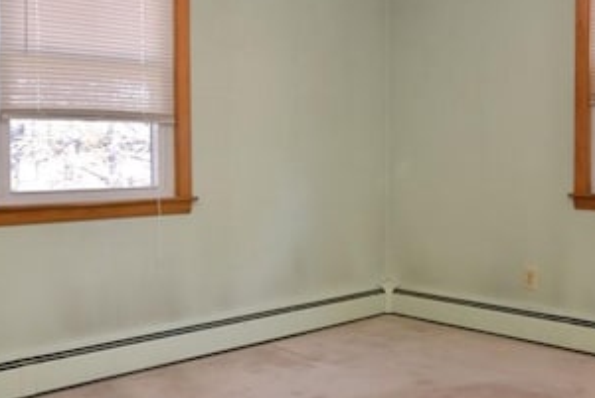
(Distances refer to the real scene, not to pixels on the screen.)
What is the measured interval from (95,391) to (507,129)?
8.52ft

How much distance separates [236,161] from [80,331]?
122 centimetres

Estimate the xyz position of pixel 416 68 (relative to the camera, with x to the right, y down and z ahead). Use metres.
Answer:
(0.75, -0.82, 5.14)

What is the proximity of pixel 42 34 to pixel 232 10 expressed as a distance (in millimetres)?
1078

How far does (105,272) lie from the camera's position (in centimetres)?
403

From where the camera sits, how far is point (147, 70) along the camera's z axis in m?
4.15

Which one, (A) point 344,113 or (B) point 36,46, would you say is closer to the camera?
(B) point 36,46

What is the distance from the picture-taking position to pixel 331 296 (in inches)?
196

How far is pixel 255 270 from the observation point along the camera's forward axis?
15.2 ft

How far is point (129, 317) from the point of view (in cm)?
412

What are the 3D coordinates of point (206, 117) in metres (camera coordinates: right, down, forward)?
(-0.46, -0.42, 4.40)

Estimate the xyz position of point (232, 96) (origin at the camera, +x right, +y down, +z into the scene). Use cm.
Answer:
(-34, -55, 451)

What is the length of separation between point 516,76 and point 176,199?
199 cm

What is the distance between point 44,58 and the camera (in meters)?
3.80

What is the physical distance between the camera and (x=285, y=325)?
4.70 m

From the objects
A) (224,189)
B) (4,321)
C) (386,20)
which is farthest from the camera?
(386,20)

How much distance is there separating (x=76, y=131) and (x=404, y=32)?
7.32 ft

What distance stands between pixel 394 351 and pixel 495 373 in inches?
26.1

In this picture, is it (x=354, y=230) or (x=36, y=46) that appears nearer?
(x=36, y=46)

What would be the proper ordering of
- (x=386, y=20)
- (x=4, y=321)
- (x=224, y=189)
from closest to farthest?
(x=4, y=321), (x=224, y=189), (x=386, y=20)

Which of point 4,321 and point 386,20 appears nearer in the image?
point 4,321

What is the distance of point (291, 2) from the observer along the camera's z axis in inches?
188

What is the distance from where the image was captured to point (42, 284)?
3821mm
